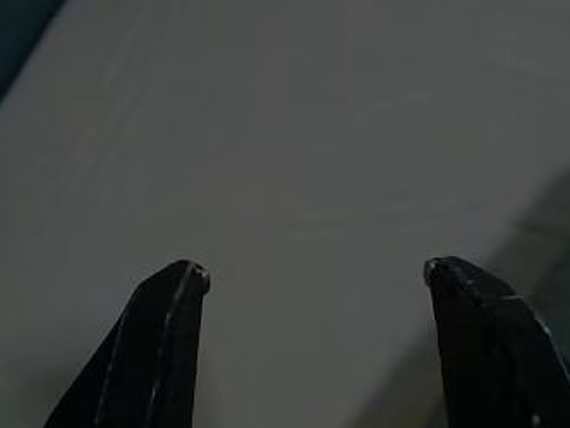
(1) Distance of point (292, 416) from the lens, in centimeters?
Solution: Its depth is about 38.3 centimeters.
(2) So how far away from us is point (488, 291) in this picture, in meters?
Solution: Looks like 0.096 meters.
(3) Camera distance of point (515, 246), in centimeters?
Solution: Roughly 41.3 centimeters.
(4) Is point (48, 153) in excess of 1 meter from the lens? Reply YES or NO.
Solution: NO.
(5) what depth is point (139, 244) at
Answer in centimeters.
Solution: About 47.6 centimeters from the camera.
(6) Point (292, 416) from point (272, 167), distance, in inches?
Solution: roughly 7.0 inches
